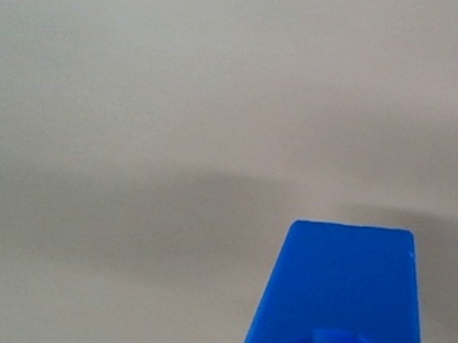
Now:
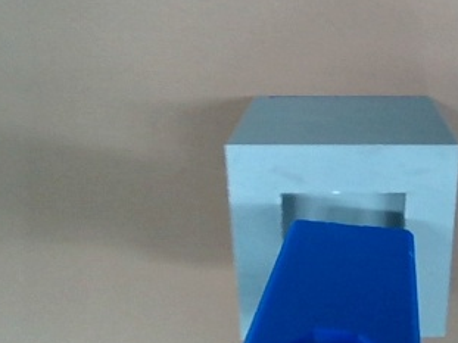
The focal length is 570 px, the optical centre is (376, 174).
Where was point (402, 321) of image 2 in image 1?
on the gripper
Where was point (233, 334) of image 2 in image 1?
out of view
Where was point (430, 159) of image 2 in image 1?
out of view
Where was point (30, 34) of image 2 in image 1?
out of view
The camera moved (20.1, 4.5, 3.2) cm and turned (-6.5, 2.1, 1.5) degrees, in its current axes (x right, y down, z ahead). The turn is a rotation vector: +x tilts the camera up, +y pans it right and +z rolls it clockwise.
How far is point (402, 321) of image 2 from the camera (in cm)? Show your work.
Match in image 1: it moves with the camera, so can't triangulate
Depth ≈ 15.4 cm
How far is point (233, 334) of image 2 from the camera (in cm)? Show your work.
Match in image 1: out of view, so can't triangulate
Depth ≈ 33.7 cm
